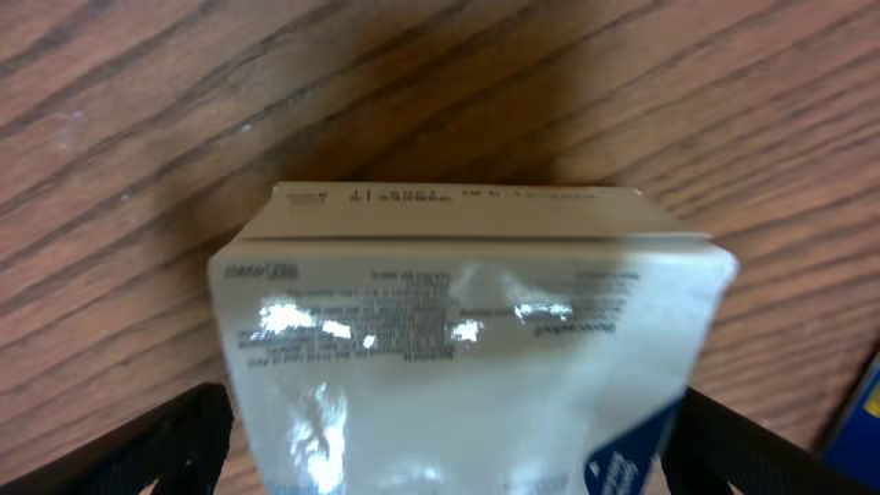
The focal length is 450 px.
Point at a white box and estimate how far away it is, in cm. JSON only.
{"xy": [462, 322], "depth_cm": 7.3}
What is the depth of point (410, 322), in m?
0.072
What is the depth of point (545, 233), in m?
0.074
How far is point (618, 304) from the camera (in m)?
0.073
